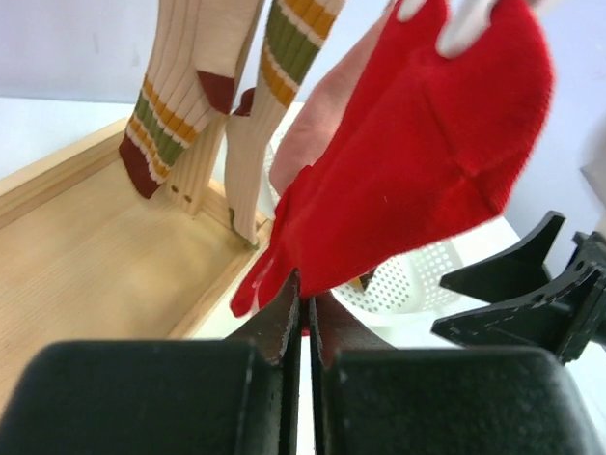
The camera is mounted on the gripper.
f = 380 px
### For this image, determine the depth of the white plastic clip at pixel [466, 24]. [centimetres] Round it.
about 9 cm

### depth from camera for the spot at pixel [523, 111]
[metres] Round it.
about 0.08 m

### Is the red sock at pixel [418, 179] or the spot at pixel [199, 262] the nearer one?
the red sock at pixel [418, 179]

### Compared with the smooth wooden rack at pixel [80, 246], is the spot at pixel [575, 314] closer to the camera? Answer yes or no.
yes

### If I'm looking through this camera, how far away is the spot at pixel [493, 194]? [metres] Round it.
about 0.08 m

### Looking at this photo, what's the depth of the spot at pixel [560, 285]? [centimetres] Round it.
about 24 cm

